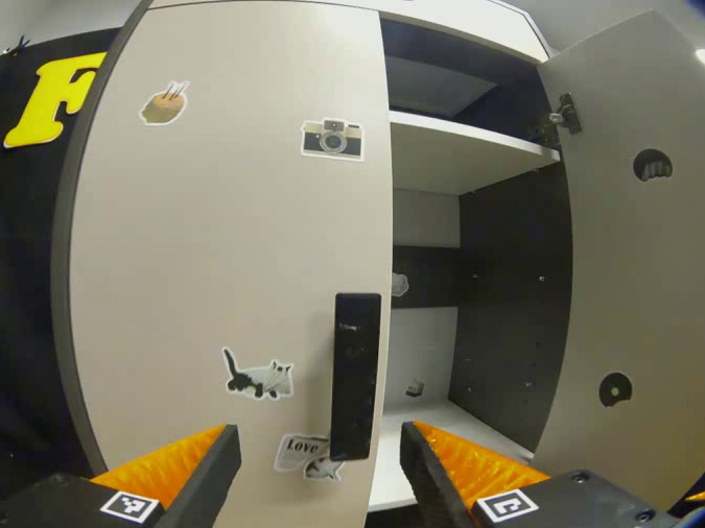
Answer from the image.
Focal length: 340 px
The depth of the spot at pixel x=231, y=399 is 21.8 cm.
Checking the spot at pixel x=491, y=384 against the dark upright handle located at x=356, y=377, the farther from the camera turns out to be the spot at pixel x=491, y=384.
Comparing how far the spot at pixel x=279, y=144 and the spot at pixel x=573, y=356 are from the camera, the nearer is the spot at pixel x=279, y=144.
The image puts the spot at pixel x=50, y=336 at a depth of 44.0 cm.
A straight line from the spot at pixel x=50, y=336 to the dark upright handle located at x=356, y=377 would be 64.0 cm long.
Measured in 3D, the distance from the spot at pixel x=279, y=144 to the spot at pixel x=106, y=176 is 13.6 cm.
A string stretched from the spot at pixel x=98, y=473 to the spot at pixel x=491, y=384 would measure 53.7 cm.
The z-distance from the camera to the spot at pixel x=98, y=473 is 18.0 cm.
